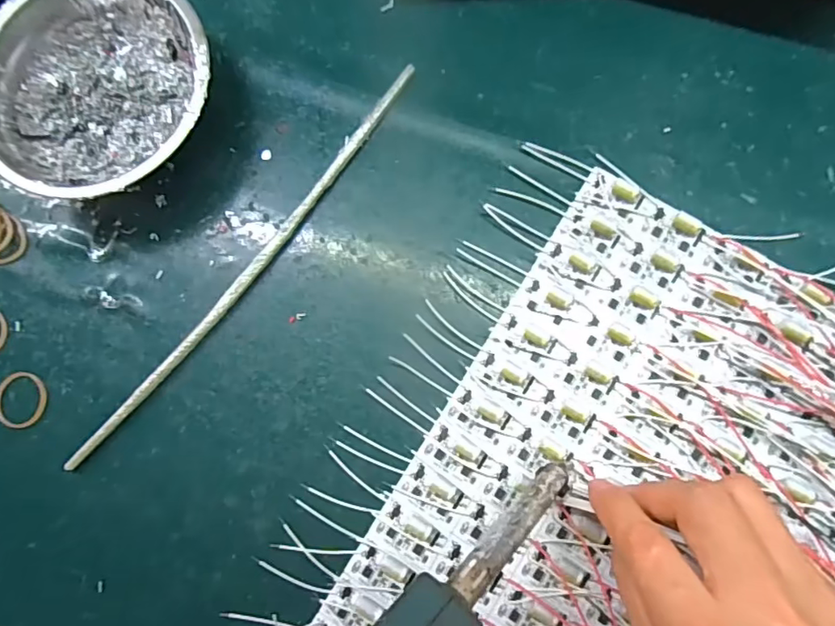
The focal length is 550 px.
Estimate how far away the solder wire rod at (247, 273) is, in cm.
29.6
